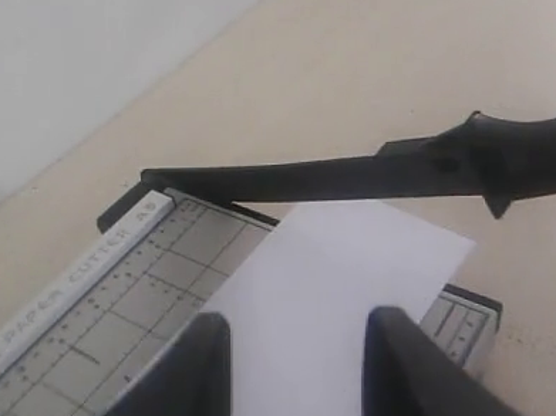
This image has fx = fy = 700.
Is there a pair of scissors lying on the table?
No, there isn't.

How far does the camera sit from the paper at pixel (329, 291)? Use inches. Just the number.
15.4

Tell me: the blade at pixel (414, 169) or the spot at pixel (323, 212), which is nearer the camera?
blade at pixel (414, 169)

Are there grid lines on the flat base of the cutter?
Yes, the base is marked with grid lines.

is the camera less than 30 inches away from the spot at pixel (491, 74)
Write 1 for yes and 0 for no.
1

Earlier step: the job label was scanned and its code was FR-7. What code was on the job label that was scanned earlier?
FR-7

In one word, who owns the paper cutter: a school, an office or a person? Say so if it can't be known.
Unknown

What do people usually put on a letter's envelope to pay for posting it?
A postage stamp

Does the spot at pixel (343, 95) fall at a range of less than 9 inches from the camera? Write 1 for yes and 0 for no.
0

